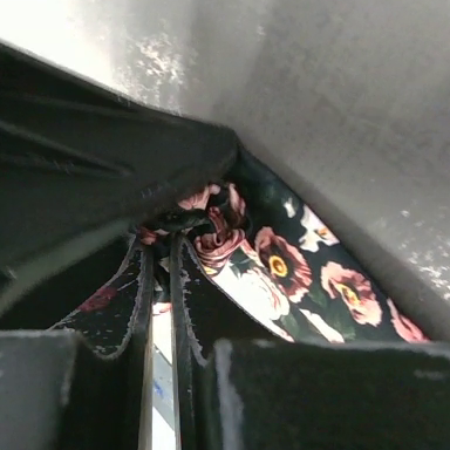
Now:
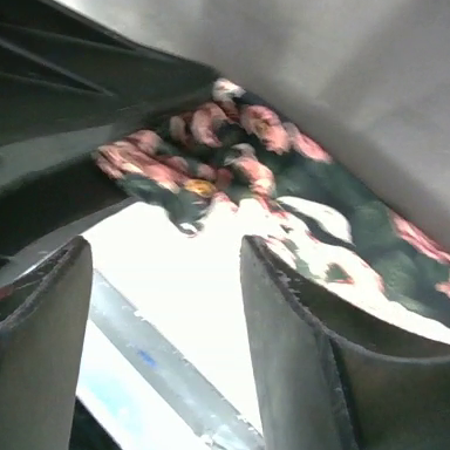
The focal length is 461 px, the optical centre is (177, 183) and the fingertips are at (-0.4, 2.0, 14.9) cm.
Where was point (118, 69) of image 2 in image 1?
[132, 140]
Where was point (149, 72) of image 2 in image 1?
[165, 140]
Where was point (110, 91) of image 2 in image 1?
[125, 170]
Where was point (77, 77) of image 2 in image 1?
[86, 156]
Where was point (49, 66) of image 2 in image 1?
[53, 146]
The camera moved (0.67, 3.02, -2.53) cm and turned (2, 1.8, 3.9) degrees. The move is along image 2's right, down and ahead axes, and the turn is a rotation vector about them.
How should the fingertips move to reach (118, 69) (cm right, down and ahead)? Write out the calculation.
Same point in image 1: (132, 140)
Lens distortion: small
Without the rotation = (132, 140) rotated by (-2, -1.8, -3.9) degrees = (115, 160)
Shift in y = 160 − 69 = 91 px
Pixels from centre = 160 − 183 = -23 px
Depth = (focal length × move down − pixels from centre × move ahead) ÷ shift = (461 × 3.02 − (-23) × (-2.53)) ÷ 91 = (1392.22 − 58.19) ÷ 91 = 1334.03 ÷ 91 = 14.7 cm
Right of the camera = (x − centre x) × depth ÷ focal length = (118 − 177) × 14.7 ÷ 461 = -1.9 cm
Down from the camera = (y − centre y) × depth ÷ focal length = (69 − 183) × 14.7 ÷ 461 = -3.6 cm
From the fingertips = (right, down, depth) − fingertips = (-1.9, -3.6, 14.7) − (-0.4, 2.0, 14.9) = (-1.5, -5.6, -0.2) cm
Between the fingers? no
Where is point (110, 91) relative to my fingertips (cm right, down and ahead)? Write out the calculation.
Same point in image 1: (125, 170)
Lens distortion: small
Without the rotation = (125, 170) rotated by (-2, -1.8, -3.9) degrees = (110, 190)
Shift in y = 190 − 91 = 99 px
Pixels from centre = 190 − 183 = 7 px
Depth = (focal length × move down − pixels from centre × move ahead) ÷ shift = (461 × 3.02 − 7 × (-2.53)) ÷ 99 = (1392.22 − (-17.71)) ÷ 99 = 1409.93 ÷ 99 = 14.2 cm
Right of the camera = (x − centre x) × depth ÷ focal length = (110 − 177) × 14.2 ÷ 461 = -2.1 cm
Down from the camera = (y − centre y) × depth ÷ focal length = (91 − 183) × 14.2 ÷ 461 = -2.8 cm
From the fingertips = (right, down, depth) − fingertips = (-2.1, -2.8, 14.2) − (-0.4, 2.0, 14.9) = (-1.7, -4.8, -0.7) cm
Between the fingers? no
